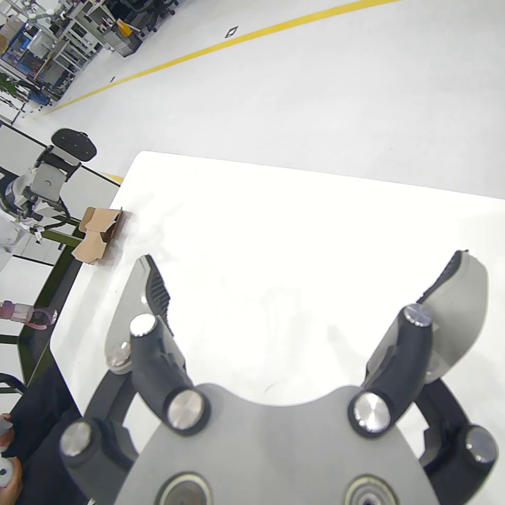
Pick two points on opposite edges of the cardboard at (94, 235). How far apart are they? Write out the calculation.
Physical span ≈ 14.4 cm
Endpoints: (84, 262), (104, 209)
Apparent span = √((104 - 84)² + (262 - 209)²) = 57 px
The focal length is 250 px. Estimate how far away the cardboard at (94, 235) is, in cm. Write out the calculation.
Distance = focal length × physical span / apparent span = 250 × 14.4 / 57 = 63.2 cm
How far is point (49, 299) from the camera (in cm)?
103.9
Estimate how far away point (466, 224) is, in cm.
25.4
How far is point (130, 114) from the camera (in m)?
2.51
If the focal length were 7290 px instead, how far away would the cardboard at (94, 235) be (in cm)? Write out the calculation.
Distance = focal length × physical span / apparent span = 7290 × 14.4 / 57 = 1841.7 cm
